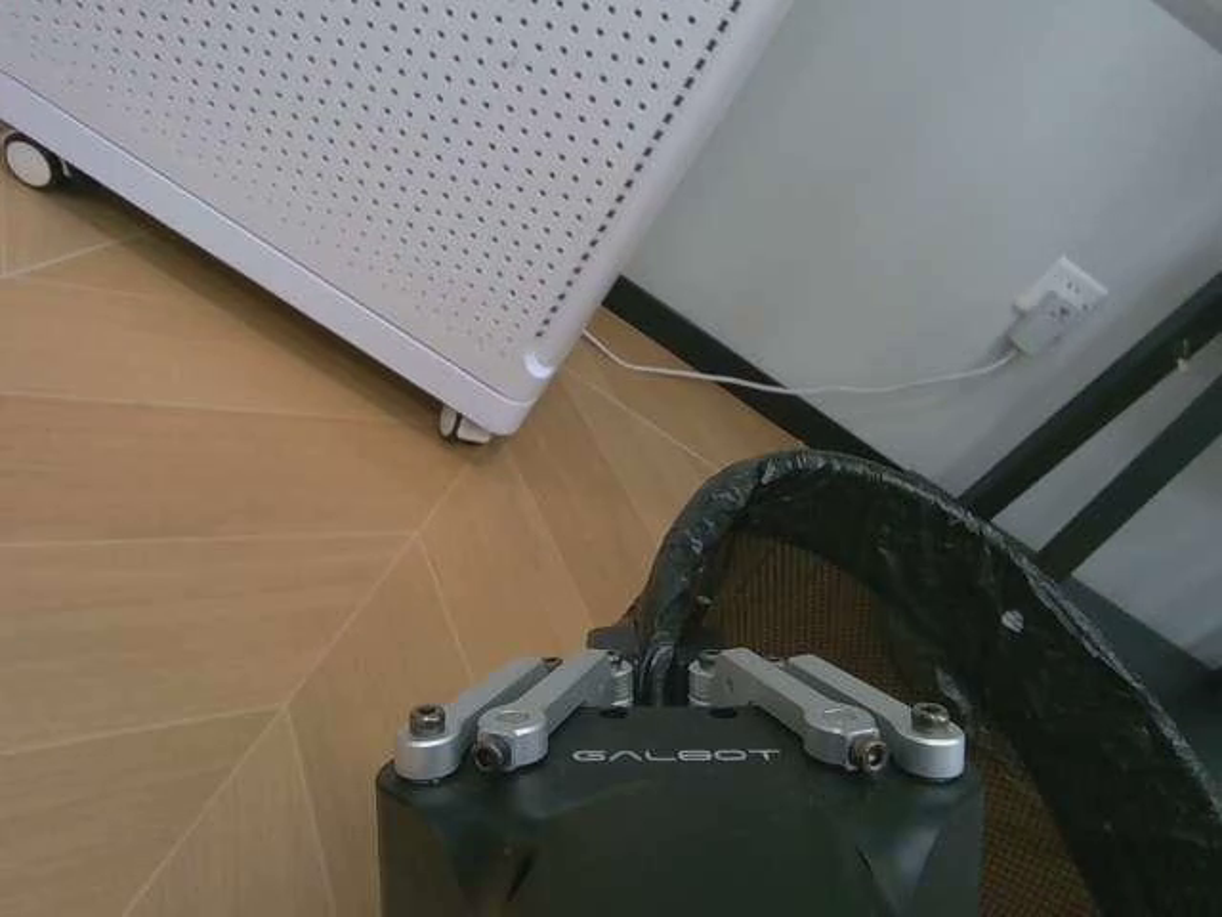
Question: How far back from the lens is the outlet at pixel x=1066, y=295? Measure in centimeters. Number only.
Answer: 102.4

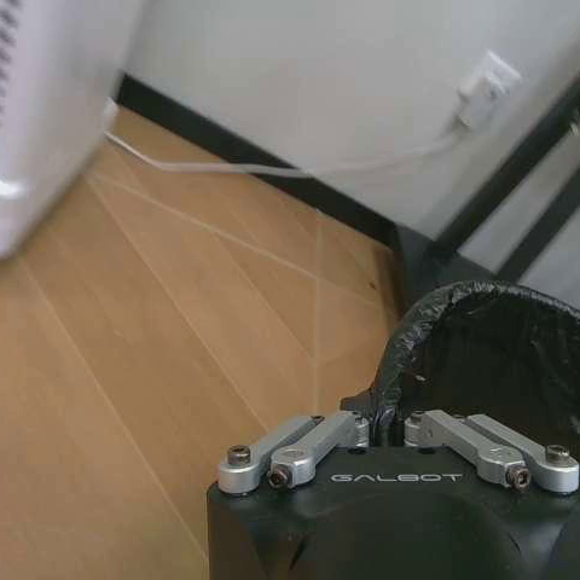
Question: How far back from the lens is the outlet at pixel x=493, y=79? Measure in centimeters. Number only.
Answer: 86.2

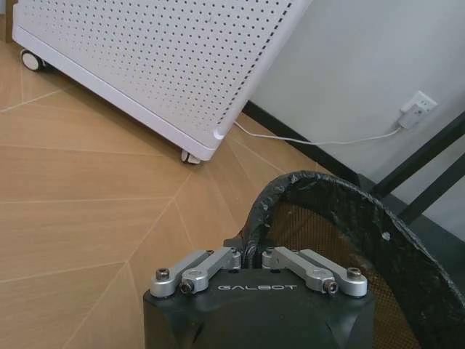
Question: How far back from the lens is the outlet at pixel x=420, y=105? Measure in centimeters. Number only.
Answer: 100.5

